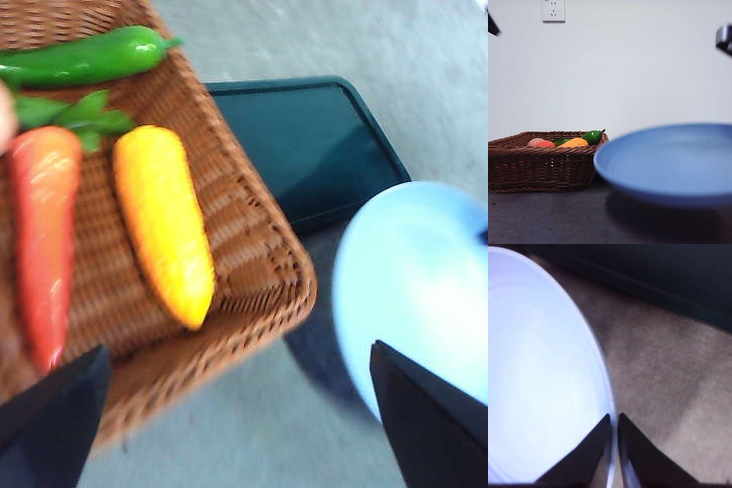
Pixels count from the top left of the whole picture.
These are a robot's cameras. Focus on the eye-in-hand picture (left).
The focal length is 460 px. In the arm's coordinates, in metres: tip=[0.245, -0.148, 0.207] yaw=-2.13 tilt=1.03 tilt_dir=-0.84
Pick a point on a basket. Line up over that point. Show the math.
Basket: at (258, 254)
Where the gripper would land: (110, 469)
Offset right in the picture ≈ 0.070 m
Offset up in the picture ≈ 0.133 m
Picture right, in the arm's axes = (cos(yaw), sin(yaw)) = (cos(-2.13), sin(-2.13)) = (-0.531, -0.848)
Picture up, in the arm's axes = (-sin(yaw), cos(yaw)) = (0.848, -0.531)
Move = offset right × picture right + offset up × picture up = 0.070 × (-0.531, -0.848) + 0.133 × (0.848, -0.531) = (0.076, -0.130) m
Target = tip + move = (0.245, -0.148) + (0.076, -0.130) = (0.321, -0.278) m
Distance to move = √(0.076² + (-0.130)²) = 0.151 m
Lined up already (within 0.02 m)? 0.151 ≥ 0.02, so no
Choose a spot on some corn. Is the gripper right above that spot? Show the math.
Corn: at (163, 235)
Where the gripper would land: (110, 469)
Offset right in the picture ≈ 0.000 m
Offset up in the picture ≈ 0.122 m
Picture right, in the arm's axes = (cos(yaw), sin(yaw)) = (cos(-2.13), sin(-2.13)) = (-0.531, -0.848)
Picture up, in the arm's axes = (-sin(yaw), cos(yaw)) = (0.848, -0.531)
Move = offset right × picture right + offset up × picture up = 0.000 × (-0.531, -0.848) + 0.122 × (0.848, -0.531) = (0.103, -0.065) m
Target = tip + move = (0.245, -0.148) + (0.103, -0.065) = (0.348, -0.213) m
Distance to move = √(0.103² + (-0.065)²) = 0.122 m
Lined up (within 0.02 m)? 0.122 ≥ 0.02, so no
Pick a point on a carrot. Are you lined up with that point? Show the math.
Carrot: at (44, 244)
Where the gripper would land: (110, 469)
Offset right in the picture ≈ -0.063 m
Offset up in the picture ≈ 0.103 m
Picture right, in the arm's axes = (cos(yaw), sin(yaw)) = (cos(-2.13), sin(-2.13)) = (-0.531, -0.848)
Picture up, in the arm's axes = (-sin(yaw), cos(yaw)) = (0.848, -0.531)
Move = offset right × picture right + offset up × picture up = -0.063 × (-0.531, -0.848) + 0.103 × (0.848, -0.531) = (0.121, -0.001) m
Target = tip + move = (0.245, -0.148) + (0.121, -0.001) = (0.366, -0.149) m
Distance to move = √(0.121² + (-0.001)²) = 0.121 m
Lined up (within 0.02 m)? 0.121 ≥ 0.02, so no
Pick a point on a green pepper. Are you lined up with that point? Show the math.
Green pepper: at (61, 59)
Where the gripper would land: (110, 469)
Offset right in the picture ≈ -0.085 m
Offset up in the picture ≈ 0.245 m
Picture right, in the arm's axes = (cos(yaw), sin(yaw)) = (cos(-2.13), sin(-2.13)) = (-0.531, -0.848)
Picture up, in the arm's axes = (-sin(yaw), cos(yaw)) = (0.848, -0.531)
Move = offset right × picture right + offset up × picture up = -0.085 × (-0.531, -0.848) + 0.245 × (0.848, -0.531) = (0.253, -0.058) m
Target = tip + move = (0.245, -0.148) + (0.253, -0.058) = (0.498, -0.206) m
Distance to move = √(0.253² + (-0.058)²) = 0.260 m
Lined up (within 0.02 m)? 0.260 ≥ 0.02, so no
